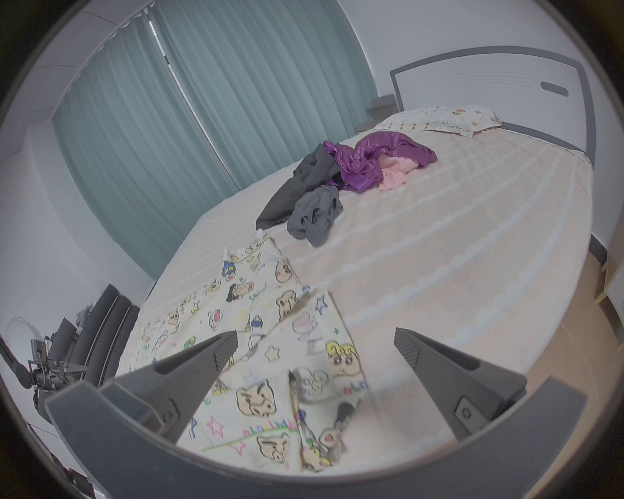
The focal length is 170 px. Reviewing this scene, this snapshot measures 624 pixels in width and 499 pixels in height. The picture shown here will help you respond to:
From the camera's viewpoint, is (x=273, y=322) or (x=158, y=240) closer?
(x=273, y=322)

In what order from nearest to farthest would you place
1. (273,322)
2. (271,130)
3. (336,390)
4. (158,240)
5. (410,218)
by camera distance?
(336,390), (273,322), (410,218), (271,130), (158,240)

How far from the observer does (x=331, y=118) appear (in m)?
1.319

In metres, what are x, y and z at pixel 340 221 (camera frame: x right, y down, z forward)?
(0.061, -0.060, 0.351)

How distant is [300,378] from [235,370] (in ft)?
0.323

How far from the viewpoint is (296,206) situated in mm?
381

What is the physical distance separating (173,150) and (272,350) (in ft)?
5.919

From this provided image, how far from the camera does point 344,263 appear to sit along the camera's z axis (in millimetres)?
260

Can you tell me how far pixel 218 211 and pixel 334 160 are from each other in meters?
0.917

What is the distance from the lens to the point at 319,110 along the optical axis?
4.117ft

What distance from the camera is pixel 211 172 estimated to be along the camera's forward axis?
131.1cm

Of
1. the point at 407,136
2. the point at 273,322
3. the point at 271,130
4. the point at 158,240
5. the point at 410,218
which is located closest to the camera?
the point at 273,322

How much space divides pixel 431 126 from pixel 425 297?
95.3 centimetres

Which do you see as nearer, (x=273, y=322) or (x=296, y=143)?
(x=273, y=322)

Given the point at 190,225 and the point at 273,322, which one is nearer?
the point at 273,322

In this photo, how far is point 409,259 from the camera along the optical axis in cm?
21.7

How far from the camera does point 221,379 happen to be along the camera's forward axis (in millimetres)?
176

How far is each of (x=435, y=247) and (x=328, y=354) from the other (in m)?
0.203

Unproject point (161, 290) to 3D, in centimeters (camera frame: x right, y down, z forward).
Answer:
(-59.6, 15.9, 51.6)

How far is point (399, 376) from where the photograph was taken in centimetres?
12.4

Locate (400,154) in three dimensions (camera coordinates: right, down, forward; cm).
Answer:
(23.1, -24.8, 37.2)

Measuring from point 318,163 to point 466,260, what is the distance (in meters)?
0.391

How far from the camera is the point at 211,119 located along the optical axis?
41.57 inches
